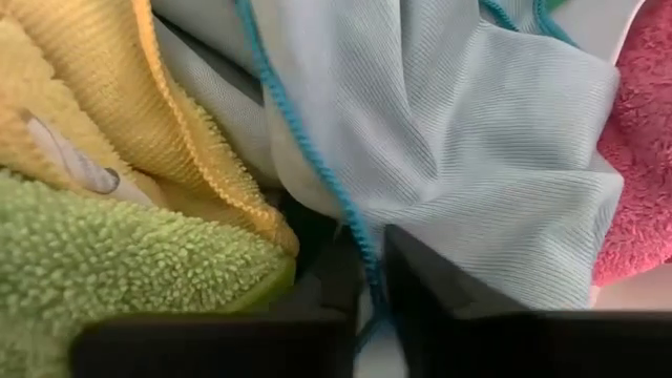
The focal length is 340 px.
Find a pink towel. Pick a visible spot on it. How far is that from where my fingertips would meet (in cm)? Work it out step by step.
Where the fingertips would meet: pixel (367, 245), depth: about 10.9 cm
Pink towel: pixel (635, 141), depth: about 13.0 cm
Ahead = object depth - fingertip depth = 13.0 - 10.9 = 2.1 cm
Right of the fingertips: about 10.6 cm
Down from the fingertips: about -3.6 cm
Total distance = sqrt(ahead^2 + right^2 + down^2) = sqrt(2.1^2 + 10.6^2 + (-3.6)^2) = 11.4 cm
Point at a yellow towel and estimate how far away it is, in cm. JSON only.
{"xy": [89, 80], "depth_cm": 8.3}
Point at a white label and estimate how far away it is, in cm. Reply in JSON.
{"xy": [99, 179], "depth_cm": 7.2}
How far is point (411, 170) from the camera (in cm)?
11.0
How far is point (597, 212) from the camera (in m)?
0.102
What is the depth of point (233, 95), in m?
0.108
